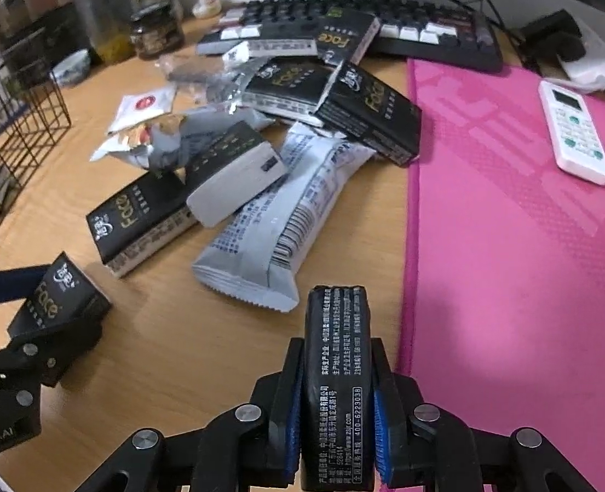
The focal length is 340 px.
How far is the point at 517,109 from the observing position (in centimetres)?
22.2

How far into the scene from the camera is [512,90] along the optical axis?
238 mm

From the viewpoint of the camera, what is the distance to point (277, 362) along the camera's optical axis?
143mm

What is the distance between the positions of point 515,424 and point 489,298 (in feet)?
0.204

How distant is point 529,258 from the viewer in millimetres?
152

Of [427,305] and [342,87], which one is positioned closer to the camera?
[427,305]

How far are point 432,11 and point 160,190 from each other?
1.066 ft

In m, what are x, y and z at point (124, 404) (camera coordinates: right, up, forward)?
(-0.090, -0.076, 0.137)

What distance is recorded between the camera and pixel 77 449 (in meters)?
0.123

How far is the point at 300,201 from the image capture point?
154 millimetres

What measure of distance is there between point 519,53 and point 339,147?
0.315 meters

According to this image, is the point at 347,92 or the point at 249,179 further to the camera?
the point at 347,92

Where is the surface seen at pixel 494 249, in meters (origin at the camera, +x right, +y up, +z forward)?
(0.101, -0.001, 0.158)

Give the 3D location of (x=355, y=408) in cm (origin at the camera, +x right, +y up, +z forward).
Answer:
(1.4, -4.4, 8.3)

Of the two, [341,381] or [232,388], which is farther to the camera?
[232,388]

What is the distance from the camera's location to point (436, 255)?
16.0 centimetres

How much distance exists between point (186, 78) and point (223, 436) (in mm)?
302

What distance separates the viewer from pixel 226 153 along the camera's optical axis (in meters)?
0.156

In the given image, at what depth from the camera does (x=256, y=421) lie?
7.3cm

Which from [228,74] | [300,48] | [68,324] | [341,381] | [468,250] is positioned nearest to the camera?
[341,381]

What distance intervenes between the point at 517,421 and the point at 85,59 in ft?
1.930

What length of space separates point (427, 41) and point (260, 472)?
331mm

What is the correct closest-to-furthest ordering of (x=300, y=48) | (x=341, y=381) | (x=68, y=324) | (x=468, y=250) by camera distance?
1. (x=341, y=381)
2. (x=68, y=324)
3. (x=468, y=250)
4. (x=300, y=48)
